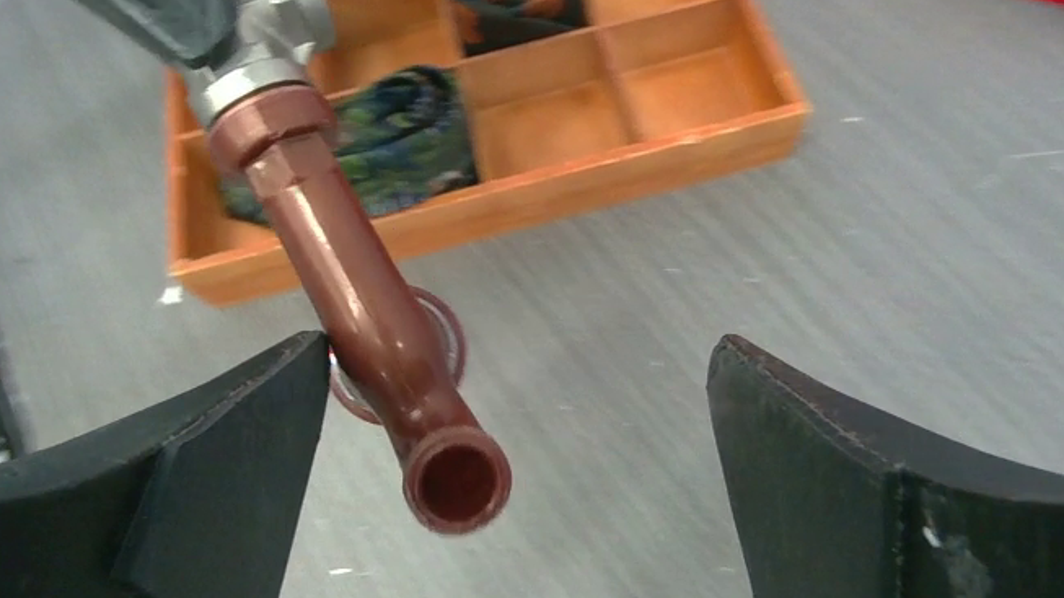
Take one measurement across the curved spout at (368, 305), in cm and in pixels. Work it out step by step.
True span ≈ 9.6 cm
Edges: (252, 96), (488, 521)
Span in pixels = √((488 - 252)² + (521 - 96)²) = 486 px
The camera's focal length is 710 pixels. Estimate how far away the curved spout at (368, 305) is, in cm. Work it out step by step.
Distance = focal length · true span / span in pixels = 710 · 9.6 / 486 = 14.0 cm
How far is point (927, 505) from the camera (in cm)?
6.7
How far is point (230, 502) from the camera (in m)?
0.102
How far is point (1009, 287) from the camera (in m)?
0.365
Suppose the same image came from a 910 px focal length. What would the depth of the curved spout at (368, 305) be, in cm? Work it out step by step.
Distance = focal length · true span / span in pixels = 910 · 9.6 / 486 = 18.0 cm
